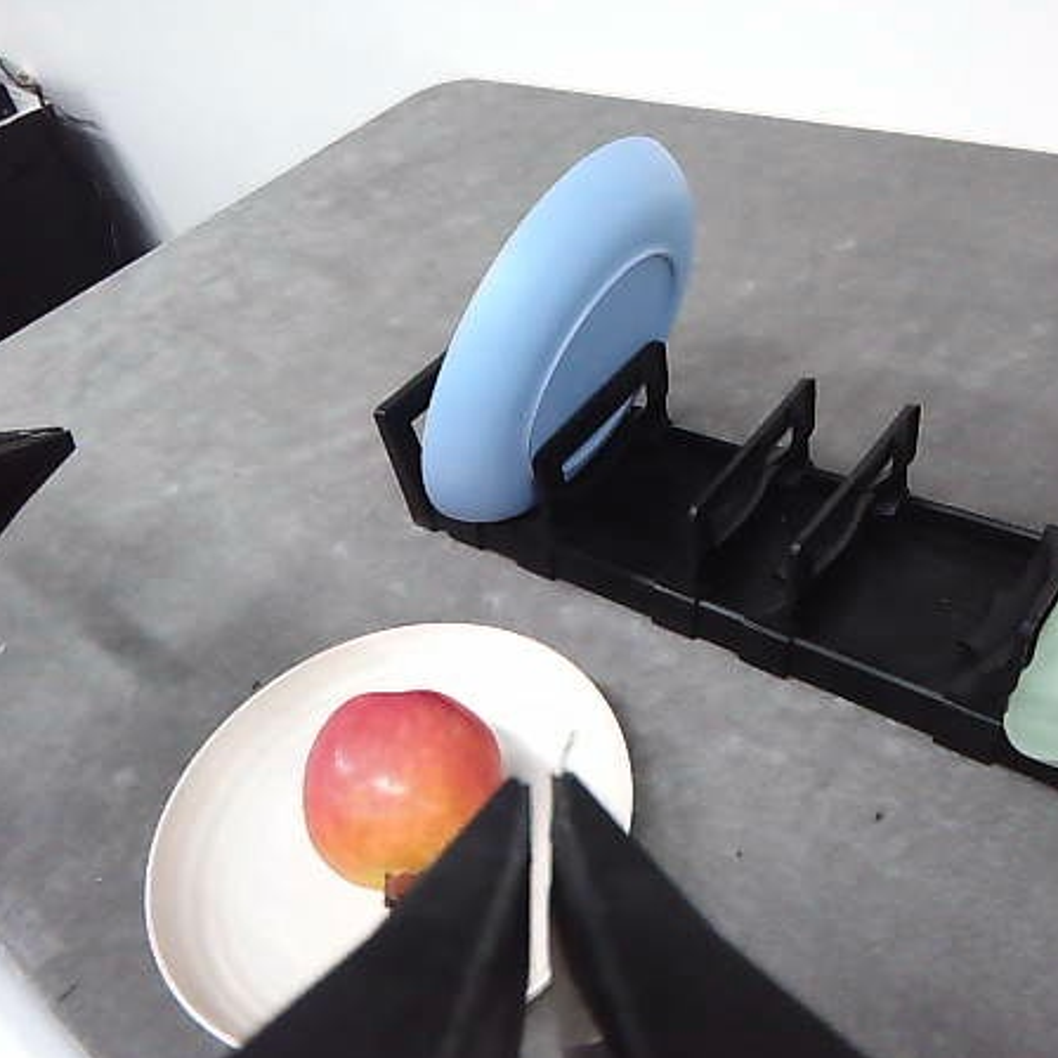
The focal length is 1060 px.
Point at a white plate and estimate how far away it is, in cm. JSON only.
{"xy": [251, 915], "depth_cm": 42.8}
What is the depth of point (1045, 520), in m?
0.508
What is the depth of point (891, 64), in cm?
78.4
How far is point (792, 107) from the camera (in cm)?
85.8
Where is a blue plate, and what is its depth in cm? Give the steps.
Position in the image: (582, 286)
Edges: (428, 490), (679, 167)
Size in pixels = √((679 - 428)² + (490 - 167)²) = 409 px
Actual size ≈ 18.4 cm
Depth = focal length × actual size / size in pixels = 1060 × 18.4 / 409 = 47.7 cm
